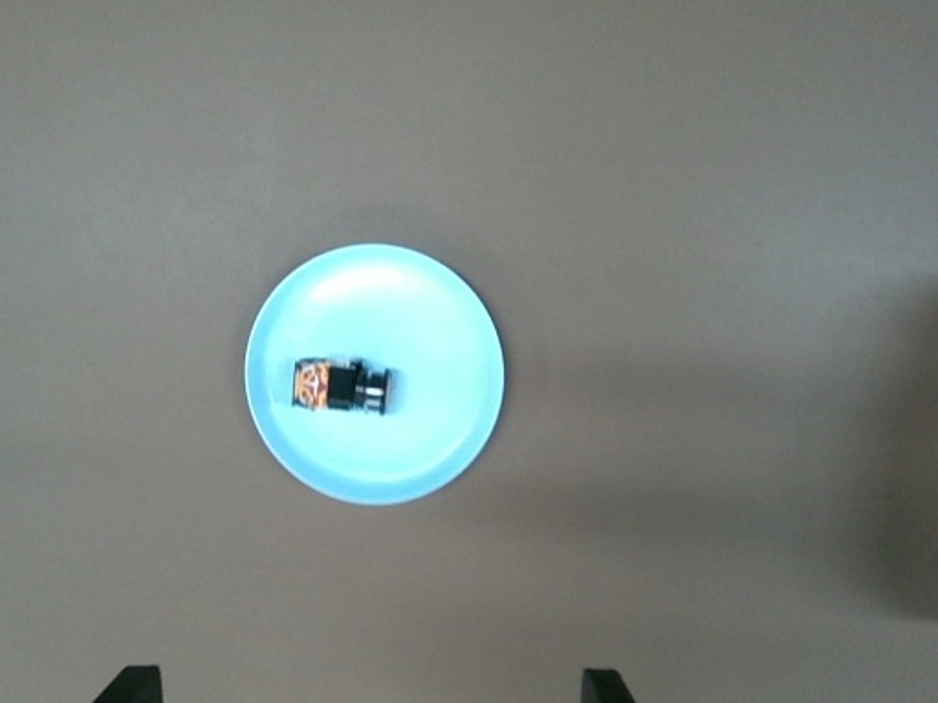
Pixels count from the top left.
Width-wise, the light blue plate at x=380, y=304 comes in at 7.3 inches.
